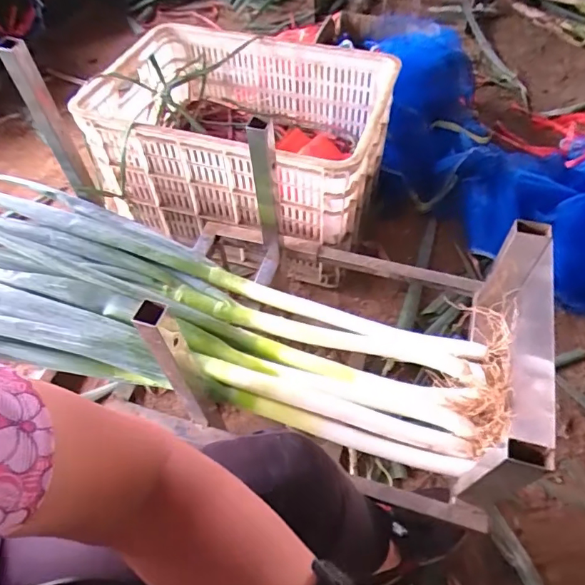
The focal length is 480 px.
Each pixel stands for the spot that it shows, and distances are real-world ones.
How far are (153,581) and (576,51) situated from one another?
1.672 metres

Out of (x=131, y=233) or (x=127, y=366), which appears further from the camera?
(x=131, y=233)

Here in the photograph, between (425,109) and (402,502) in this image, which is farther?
(425,109)

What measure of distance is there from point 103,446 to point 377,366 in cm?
42.9

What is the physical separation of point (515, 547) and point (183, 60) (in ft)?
3.569

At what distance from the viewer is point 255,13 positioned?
1.607 meters

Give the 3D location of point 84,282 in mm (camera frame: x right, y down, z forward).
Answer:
(-274, -13, 638)

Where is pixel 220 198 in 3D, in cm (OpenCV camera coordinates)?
(-13.0, -16.9, 86.9)

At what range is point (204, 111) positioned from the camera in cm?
107.7

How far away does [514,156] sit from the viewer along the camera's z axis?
1.100 m

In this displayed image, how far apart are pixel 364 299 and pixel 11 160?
1.001m

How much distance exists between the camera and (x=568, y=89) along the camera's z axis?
1.337m

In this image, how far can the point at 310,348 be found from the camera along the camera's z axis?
25.83 inches

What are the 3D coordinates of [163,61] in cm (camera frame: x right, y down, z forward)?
(-27.1, -48.5, 101.7)

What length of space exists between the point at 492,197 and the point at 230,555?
3.100 ft

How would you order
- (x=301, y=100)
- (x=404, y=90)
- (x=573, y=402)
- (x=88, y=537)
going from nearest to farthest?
(x=88, y=537) → (x=573, y=402) → (x=301, y=100) → (x=404, y=90)

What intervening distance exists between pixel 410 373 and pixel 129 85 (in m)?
0.731

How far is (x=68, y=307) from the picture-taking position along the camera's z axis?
619 mm

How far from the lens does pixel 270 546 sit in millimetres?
271

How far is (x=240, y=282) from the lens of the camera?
2.283 feet

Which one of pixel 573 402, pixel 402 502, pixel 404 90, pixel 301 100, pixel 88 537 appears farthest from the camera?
pixel 404 90

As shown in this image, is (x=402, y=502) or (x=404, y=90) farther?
(x=404, y=90)

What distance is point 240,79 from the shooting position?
1060 mm
